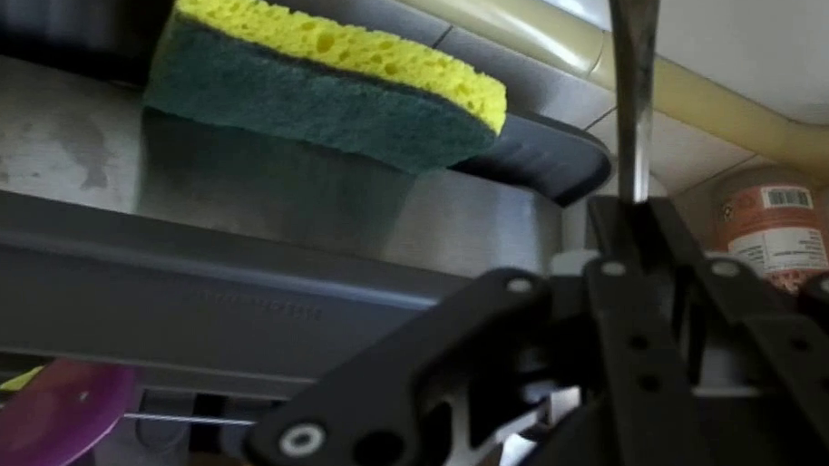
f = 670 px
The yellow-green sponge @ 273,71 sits 21.5 cm from the camera.
